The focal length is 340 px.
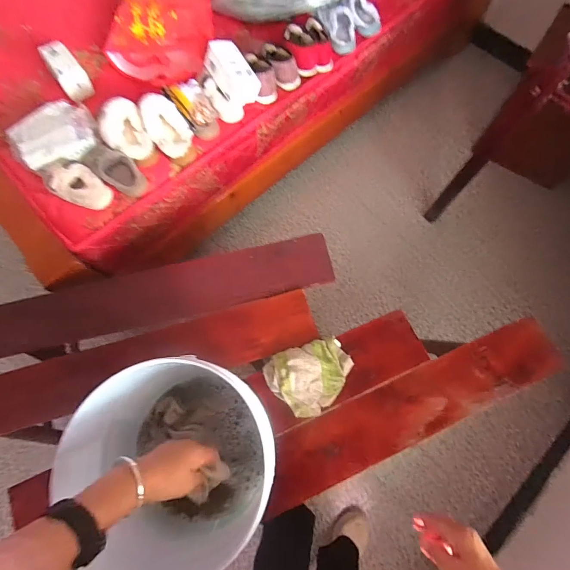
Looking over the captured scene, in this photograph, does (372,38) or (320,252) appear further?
(372,38)

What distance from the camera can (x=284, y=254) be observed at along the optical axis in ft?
3.030

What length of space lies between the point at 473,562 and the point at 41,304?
110.0 cm

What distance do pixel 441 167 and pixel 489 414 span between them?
1.109 m

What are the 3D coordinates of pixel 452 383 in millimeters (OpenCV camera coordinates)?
(408, 240, 825)

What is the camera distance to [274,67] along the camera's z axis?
3.742ft

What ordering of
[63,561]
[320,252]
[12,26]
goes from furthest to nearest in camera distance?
[12,26] → [320,252] → [63,561]

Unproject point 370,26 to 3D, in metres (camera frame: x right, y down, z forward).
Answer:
(0.318, -0.962, 1.259)

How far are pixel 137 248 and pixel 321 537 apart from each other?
117.7 cm

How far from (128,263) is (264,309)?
0.565 meters

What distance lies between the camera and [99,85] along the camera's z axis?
3.781 ft

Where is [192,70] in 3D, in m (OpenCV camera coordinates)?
(-0.318, -0.734, 1.160)

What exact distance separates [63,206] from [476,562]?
127.0cm

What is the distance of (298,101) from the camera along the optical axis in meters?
1.217

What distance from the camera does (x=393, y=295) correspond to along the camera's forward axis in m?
1.439

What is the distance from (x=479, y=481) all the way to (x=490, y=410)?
25.4 cm

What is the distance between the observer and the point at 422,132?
1.684m

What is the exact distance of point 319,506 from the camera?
1205 mm

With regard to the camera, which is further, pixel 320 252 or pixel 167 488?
pixel 320 252

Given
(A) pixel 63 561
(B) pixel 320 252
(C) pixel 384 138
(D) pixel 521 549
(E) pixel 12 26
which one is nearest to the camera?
(A) pixel 63 561

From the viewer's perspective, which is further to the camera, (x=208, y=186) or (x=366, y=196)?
(x=366, y=196)

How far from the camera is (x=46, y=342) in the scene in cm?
96.5

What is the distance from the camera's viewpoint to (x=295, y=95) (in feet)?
3.926
